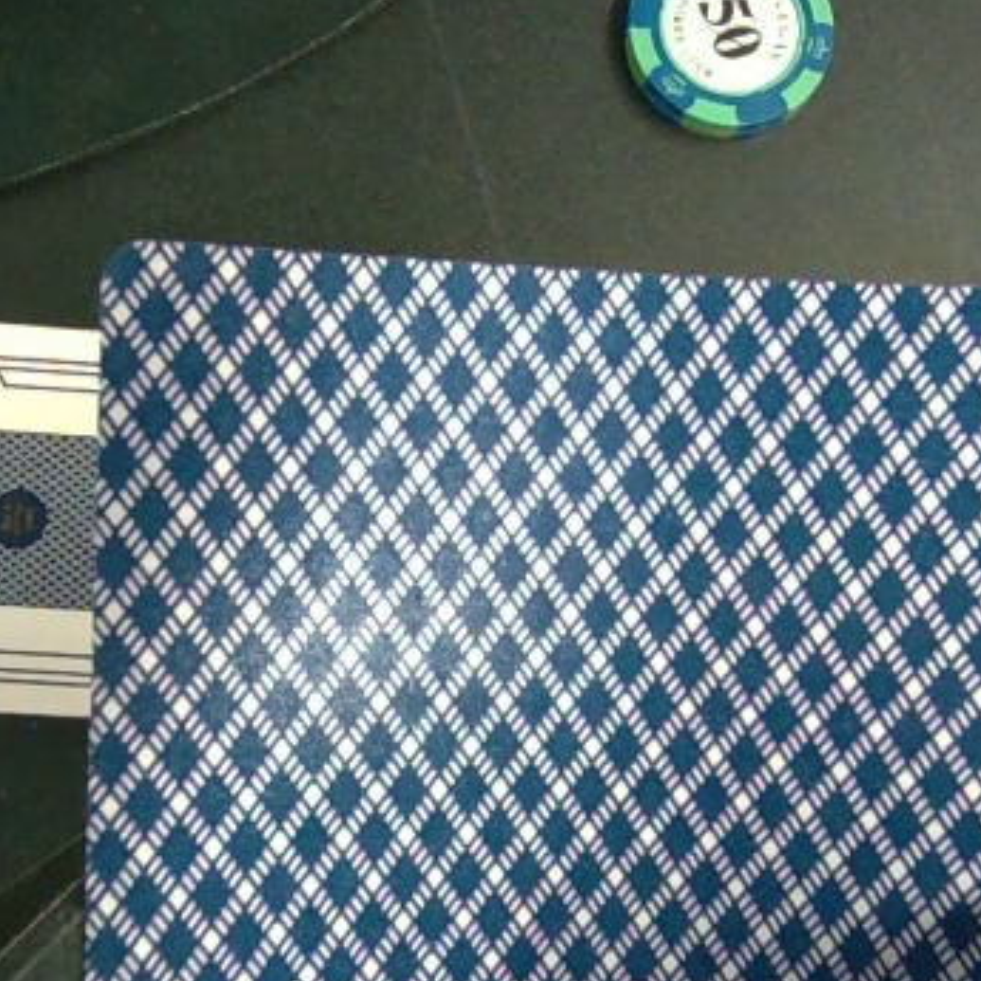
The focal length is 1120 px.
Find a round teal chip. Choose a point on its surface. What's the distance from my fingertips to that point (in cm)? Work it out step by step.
Where the fingertips would meet: at (548, 861), depth ≈ 9.6 cm
Round teal chip: at (729, 15), depth ≈ 21.2 cm
Forward = object depth − fingertip depth = 21.2 − 9.6 = 11.6 cm
Right of the fingertips ≈ 3.5 cm
Down from the fingertips ≈ -12.1 cm
Straight-line distance = √(forward² + right² + down²) = √(11.6² + 3.5² + (-12.1)²) = 17.1 cm
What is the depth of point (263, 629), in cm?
7.0
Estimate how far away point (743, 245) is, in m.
0.21
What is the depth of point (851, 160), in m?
0.22
